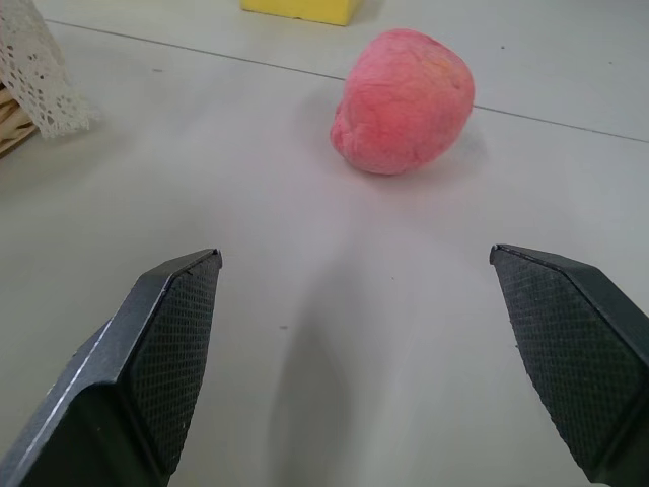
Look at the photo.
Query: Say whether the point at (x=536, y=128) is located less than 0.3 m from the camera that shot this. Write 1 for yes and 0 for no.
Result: 1
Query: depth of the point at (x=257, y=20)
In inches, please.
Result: It's 13.0 in away.
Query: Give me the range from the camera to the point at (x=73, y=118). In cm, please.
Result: Maybe 20.7 cm.
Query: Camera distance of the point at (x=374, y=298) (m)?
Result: Close to 0.152 m.
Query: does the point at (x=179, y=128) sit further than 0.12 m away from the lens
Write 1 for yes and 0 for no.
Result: 1
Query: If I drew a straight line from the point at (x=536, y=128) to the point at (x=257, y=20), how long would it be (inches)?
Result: approx 9.2 in
